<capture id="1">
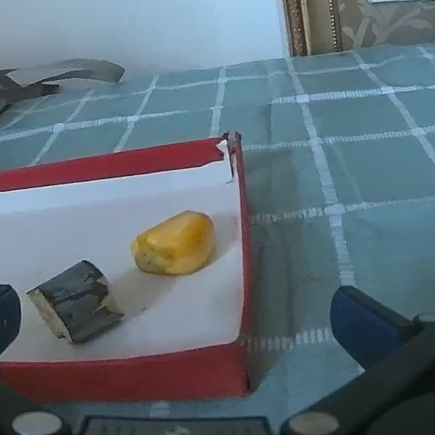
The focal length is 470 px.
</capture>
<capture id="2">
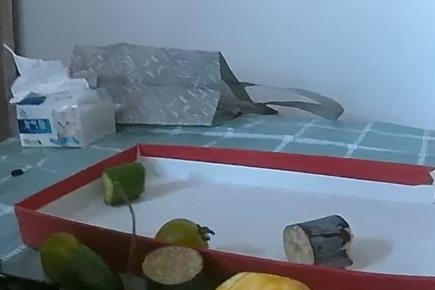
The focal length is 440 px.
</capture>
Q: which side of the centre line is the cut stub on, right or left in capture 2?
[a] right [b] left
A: [a]
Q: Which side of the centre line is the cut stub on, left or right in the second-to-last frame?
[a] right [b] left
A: [b]
